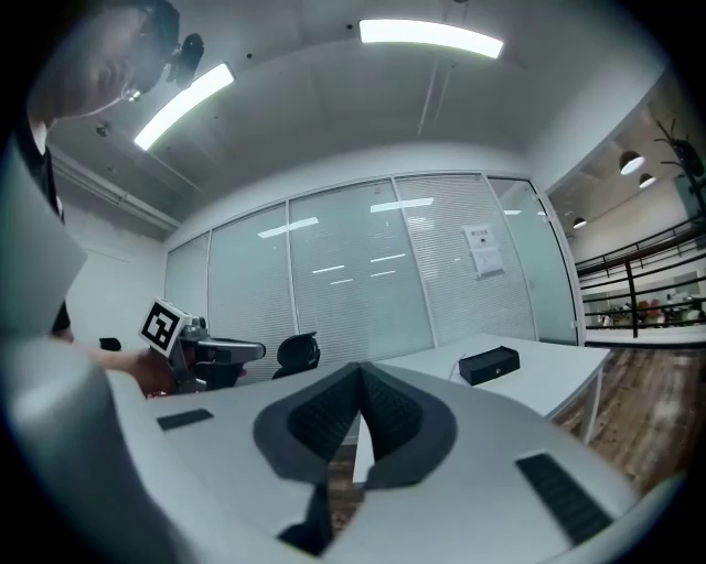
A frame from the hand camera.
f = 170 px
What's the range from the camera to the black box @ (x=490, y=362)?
0.56 metres.
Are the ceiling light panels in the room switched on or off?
The ceiling light panels are switched on.
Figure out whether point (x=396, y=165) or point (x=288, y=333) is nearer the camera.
Point (x=288, y=333).
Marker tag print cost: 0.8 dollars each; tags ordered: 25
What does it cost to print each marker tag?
0.8 dollars
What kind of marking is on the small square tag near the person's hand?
It has a blocky black-and-white pattern, like a fiducial marker.
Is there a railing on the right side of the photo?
Yes, there is.
